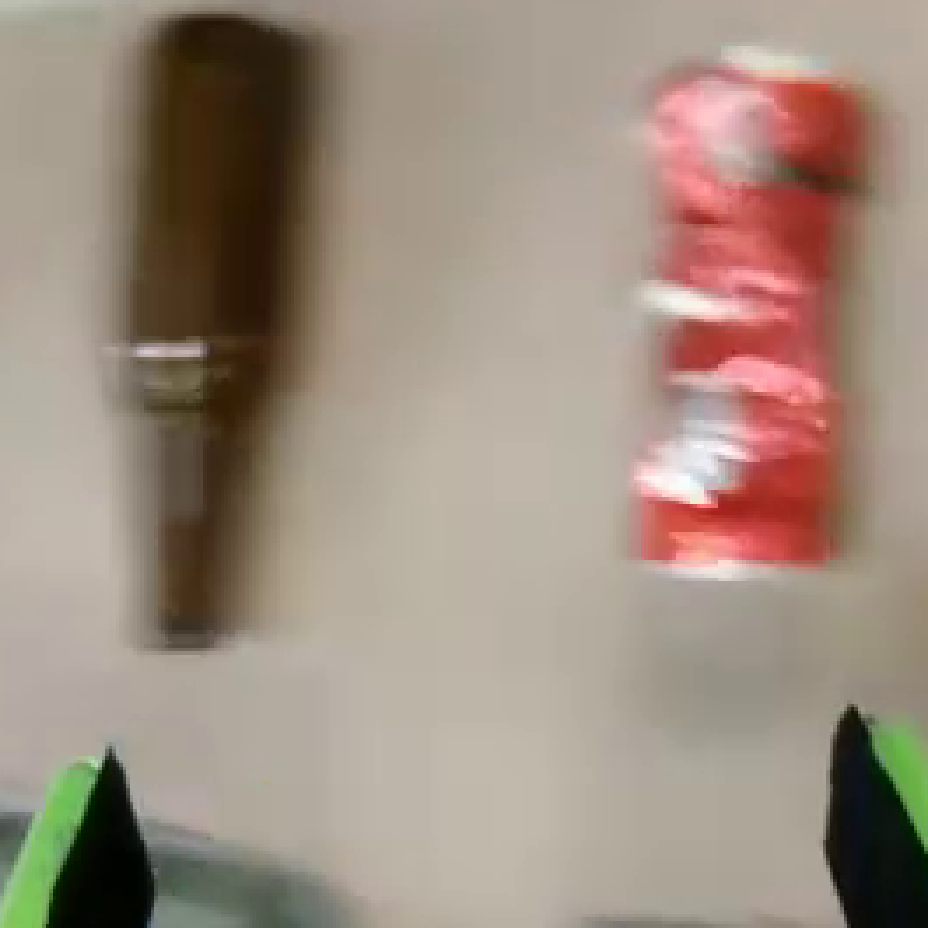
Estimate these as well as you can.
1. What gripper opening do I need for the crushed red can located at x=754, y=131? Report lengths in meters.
About 0.047 m across.
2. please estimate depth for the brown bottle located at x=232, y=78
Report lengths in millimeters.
It's 377 mm away.
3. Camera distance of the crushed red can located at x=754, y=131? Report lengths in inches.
The camera is 11.7 in from the crushed red can located at x=754, y=131.
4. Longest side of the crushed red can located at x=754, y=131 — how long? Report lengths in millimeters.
It's about 127 mm long.
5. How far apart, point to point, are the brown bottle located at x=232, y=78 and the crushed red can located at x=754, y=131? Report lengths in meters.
approx 0.166 m
